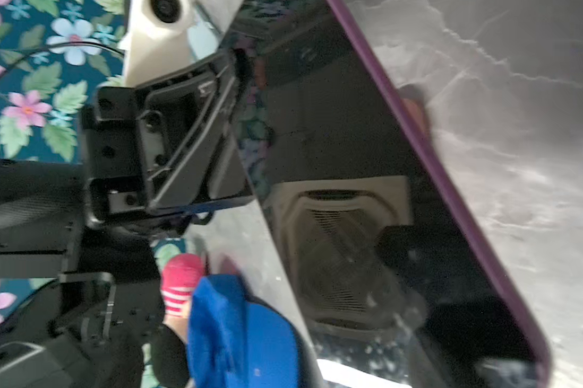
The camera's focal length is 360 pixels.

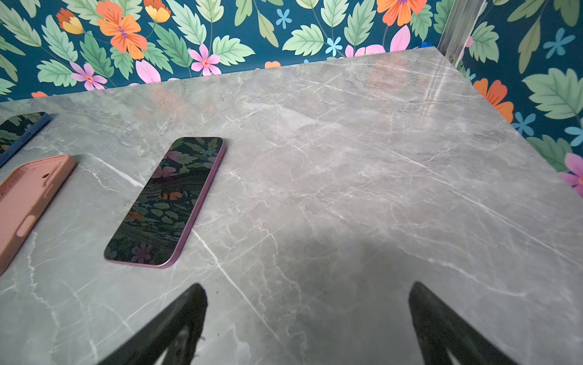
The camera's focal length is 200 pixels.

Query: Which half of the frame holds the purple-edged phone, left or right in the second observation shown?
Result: left
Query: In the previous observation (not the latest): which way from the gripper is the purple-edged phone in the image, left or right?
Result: right
